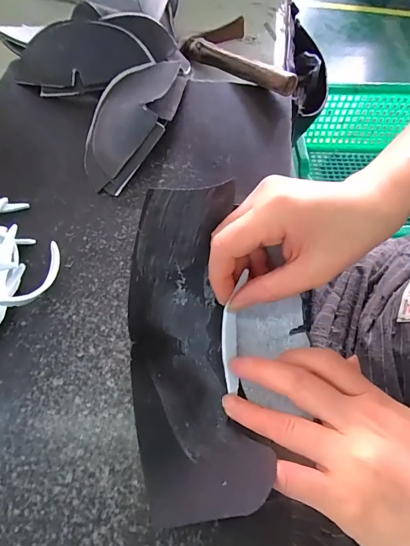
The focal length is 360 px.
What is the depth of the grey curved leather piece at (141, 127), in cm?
33.3
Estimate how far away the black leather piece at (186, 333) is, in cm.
22.6
